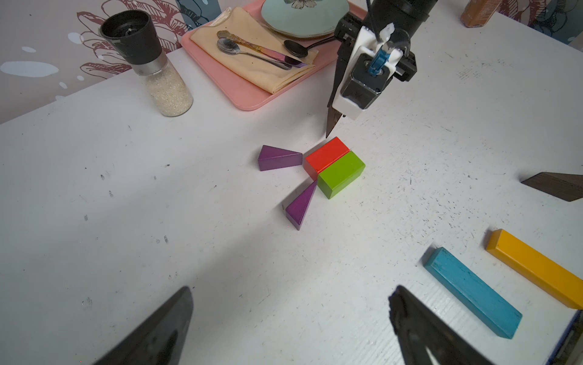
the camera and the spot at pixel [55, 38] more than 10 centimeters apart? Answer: Yes
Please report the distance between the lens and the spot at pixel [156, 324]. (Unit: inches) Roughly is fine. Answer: 3
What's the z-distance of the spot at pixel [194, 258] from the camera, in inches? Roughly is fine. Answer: 10
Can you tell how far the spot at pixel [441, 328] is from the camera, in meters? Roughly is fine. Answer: 0.07
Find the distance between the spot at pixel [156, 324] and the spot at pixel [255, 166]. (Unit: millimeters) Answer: 253
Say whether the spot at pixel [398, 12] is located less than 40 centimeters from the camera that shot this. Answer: Yes
